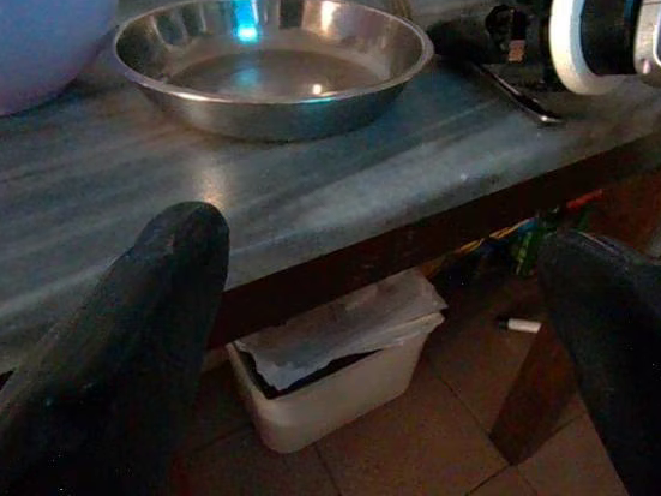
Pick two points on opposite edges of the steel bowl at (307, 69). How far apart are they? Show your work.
Real span ≈ 13.0 cm
Endpoints: (121, 69), (421, 69)
Span in the image = 421 - 121 = 300 px
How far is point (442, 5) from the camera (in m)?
0.421
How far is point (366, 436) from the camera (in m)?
0.853
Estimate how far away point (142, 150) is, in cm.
21.0
